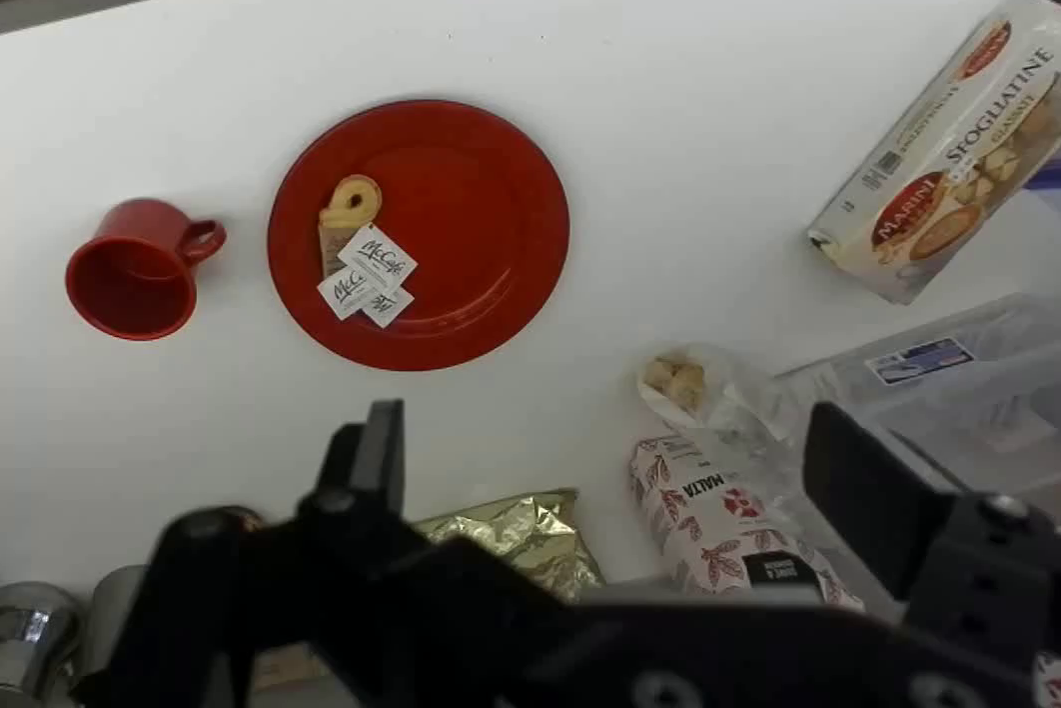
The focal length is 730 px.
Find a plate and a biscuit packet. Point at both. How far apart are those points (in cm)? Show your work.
Plate: at (474, 214), depth ≈ 61.7 cm
Biscuit packet: at (1010, 96), depth ≈ 54.7 cm
Difference across the image ≈ 40.6 cm
Depth difference = 61.7 - 54.7 = 7.0 cm
Straight-line distance = sqrt(difference across the image^2 + depth difference^2) = sqrt(40.6^2 + 7.0^2) = 41.2 cm
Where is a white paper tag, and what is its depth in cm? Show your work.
Pixel: (371, 251)
Edges: (353, 238), (401, 280)
Span in pixels = sqrt((401 - 353)^2 + (280 - 238)^2) = 64 px
Real span ≈ 5.5 cm
Distance = focal length * real span / span in pixels = 730 * 5.5 / 64 = 62.7 cm
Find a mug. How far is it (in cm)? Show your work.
Pixel: (131, 284)
Edges: (109, 334), (168, 204)
Span in pixels = sqrt((168 - 109)^2 + (334 - 204)^2) = 143 px
Real span ≈ 11.0 cm
Distance = focal length * real span / span in pixels = 730 * 11.0 / 143 = 56.2 cm
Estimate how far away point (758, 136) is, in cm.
62.1
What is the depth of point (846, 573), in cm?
59.8
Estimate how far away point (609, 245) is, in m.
0.66
